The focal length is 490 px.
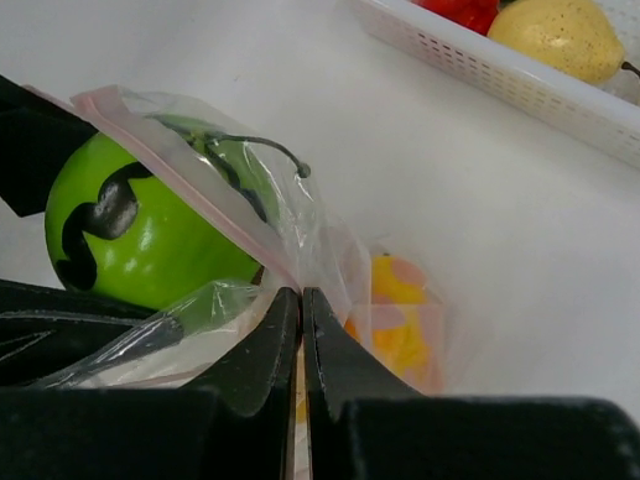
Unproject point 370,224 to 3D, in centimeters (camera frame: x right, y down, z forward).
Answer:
(4.0, -1.2, 38.1)

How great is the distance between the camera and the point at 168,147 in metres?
0.147

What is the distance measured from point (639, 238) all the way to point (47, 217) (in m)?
0.368

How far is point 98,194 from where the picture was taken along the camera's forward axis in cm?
14.6

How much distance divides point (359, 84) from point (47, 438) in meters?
0.414

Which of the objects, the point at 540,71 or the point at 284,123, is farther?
the point at 284,123

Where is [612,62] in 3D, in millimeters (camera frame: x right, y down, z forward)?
(193, -117, 316)

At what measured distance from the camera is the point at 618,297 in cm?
33.6

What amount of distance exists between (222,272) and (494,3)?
31.2 cm

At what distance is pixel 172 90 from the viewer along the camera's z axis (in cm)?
44.8

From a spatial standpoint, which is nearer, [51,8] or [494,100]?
[494,100]

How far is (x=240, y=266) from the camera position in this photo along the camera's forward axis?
16.1 centimetres

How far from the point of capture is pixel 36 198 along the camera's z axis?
21.2 cm

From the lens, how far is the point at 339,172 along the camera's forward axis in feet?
1.304

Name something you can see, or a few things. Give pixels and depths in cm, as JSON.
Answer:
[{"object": "melon", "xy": [131, 234], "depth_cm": 14.4}]

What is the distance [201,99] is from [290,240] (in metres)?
0.328

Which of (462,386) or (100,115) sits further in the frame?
(462,386)

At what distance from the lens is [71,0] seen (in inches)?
19.80
